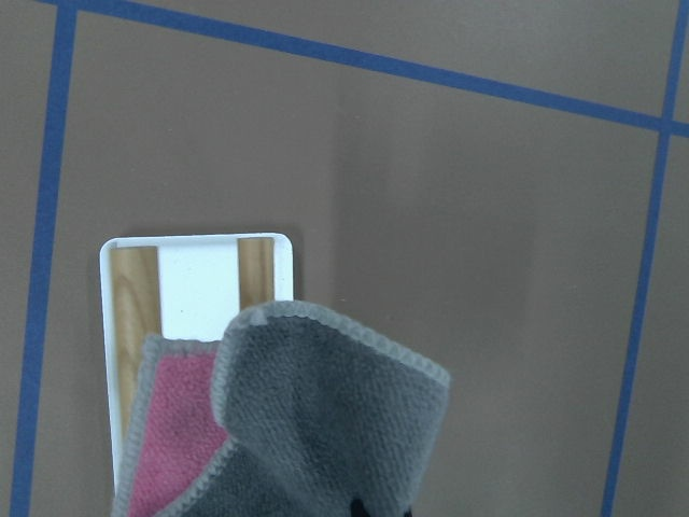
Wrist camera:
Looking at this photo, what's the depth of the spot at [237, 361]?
15.0 centimeters.

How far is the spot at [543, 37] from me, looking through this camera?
33.6 centimeters or so.

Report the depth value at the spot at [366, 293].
It's 31.9 centimeters away.

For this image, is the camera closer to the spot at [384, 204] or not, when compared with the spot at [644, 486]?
yes

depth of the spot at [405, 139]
Roughly 31.8 centimeters.

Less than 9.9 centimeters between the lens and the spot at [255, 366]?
no

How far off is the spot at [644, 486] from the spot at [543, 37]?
Estimated: 34.3 centimeters.

